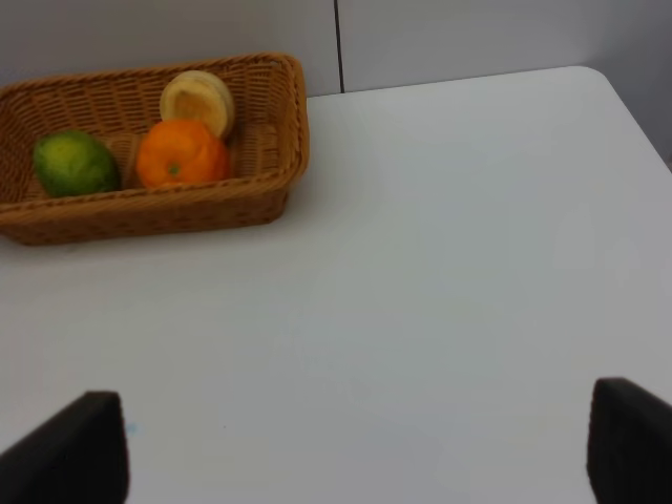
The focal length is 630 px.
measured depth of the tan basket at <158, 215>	0.50 m
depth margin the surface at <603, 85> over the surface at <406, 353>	0.19 m
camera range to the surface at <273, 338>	0.45 m
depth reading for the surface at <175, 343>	0.46 m
